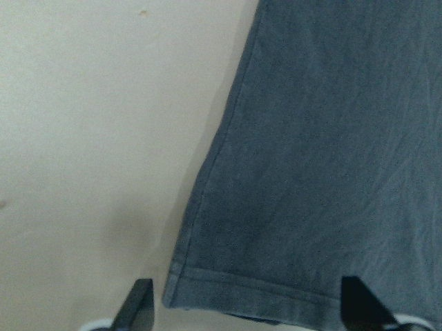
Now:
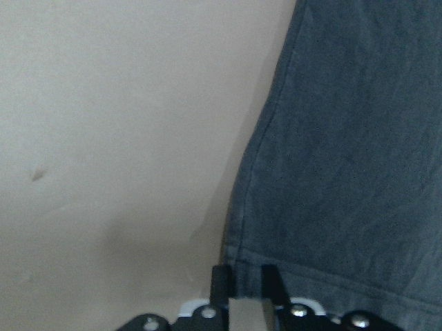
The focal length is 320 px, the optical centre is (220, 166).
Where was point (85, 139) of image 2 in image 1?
[46, 171]
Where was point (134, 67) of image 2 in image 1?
[92, 103]
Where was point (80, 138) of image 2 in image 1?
[42, 171]
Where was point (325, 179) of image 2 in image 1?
[272, 198]
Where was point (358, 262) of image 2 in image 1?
[301, 270]
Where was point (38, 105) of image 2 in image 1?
out of view
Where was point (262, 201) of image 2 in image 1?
[212, 219]
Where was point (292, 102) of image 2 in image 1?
[241, 129]
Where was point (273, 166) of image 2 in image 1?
[223, 188]
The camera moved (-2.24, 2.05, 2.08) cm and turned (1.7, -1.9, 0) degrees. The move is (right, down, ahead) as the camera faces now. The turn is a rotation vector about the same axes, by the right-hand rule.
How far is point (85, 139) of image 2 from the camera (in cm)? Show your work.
In image 1: (46, 171)
Lens distortion: small
Without the rotation = (46, 171) rotated by (-1.7, 1.9, 0) degrees = (59, 180)
Shift in y = 180 - 139 = 41 px
Pixels from centre = 180 - 166 = 14 px
Depth = (focal length × move down - pixels from centre × move ahead) / shift = (320 × 2.05 - 14 × 2.08) / 41 = (656 - 29.12) / 41 = 626.88 / 41 = 15.3 cm
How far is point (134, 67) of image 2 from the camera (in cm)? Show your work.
In image 1: (92, 103)
Lens distortion: small
Without the rotation = (92, 103) rotated by (-1.7, 1.9, 0) degrees = (105, 114)
Shift in y = 114 - 67 = 47 px
Pixels from centre = 114 - 166 = -52 px
Depth = (focal length × move down - pixels from centre × move ahead) / shift = (320 × 2.05 - (-52) × 2.08) / 47 = (656 - (-108.16)) / 47 = 764.16 / 47 = 16.3 cm
